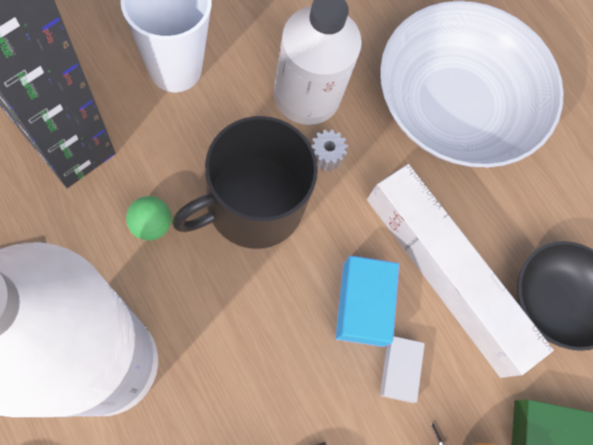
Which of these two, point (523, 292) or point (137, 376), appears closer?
point (137, 376)

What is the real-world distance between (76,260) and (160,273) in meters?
0.245

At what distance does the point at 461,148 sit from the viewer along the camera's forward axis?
62.2 cm

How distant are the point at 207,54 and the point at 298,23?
0.141 metres

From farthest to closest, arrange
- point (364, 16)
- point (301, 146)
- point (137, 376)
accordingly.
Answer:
1. point (364, 16)
2. point (301, 146)
3. point (137, 376)

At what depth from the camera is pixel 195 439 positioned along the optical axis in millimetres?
524

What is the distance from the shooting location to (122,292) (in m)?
0.552

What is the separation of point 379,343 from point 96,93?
357mm

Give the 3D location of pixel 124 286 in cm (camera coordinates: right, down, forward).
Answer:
(-15.3, 5.7, 55.4)

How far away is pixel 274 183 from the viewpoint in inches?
23.41

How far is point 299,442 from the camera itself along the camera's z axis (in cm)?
53.3

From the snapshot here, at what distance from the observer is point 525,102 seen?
0.637m

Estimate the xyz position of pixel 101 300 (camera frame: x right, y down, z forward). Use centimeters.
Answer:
(-9.8, 3.9, 31.2)

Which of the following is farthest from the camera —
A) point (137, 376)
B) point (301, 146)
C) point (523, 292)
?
point (523, 292)

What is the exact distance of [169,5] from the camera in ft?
1.878

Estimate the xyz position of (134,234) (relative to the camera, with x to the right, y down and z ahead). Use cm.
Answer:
(-14.2, 1.0, 54.4)

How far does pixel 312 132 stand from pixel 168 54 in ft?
0.530

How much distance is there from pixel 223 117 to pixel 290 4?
0.149 metres

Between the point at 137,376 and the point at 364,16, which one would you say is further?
the point at 364,16

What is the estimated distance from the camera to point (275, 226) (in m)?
0.517

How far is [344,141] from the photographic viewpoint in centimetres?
59.4

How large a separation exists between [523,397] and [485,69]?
32.4 cm
